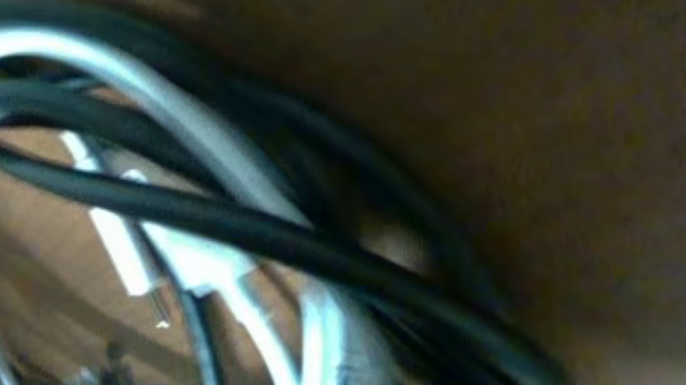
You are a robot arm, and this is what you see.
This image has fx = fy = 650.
pixel column 345, row 176 distance from viewpoint (inches): 3.3
pixel column 345, row 176–pixel column 653, row 300 distance (inches): 1.4
pixel column 653, row 300 distance from viewpoint (inches): 3.0
pixel column 481, row 196 camera range (inches): 3.1
distance from camera to pixel column 587, row 184 (inches): 2.9
